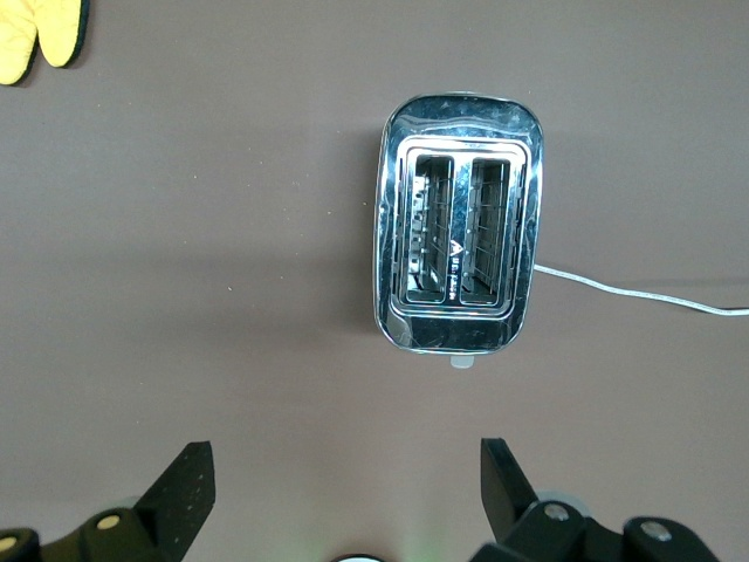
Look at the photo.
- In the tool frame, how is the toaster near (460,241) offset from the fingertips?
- It's 0.091 metres to the right, 0.067 metres up and 0.272 metres forward.
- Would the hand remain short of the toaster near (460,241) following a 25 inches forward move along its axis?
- No.
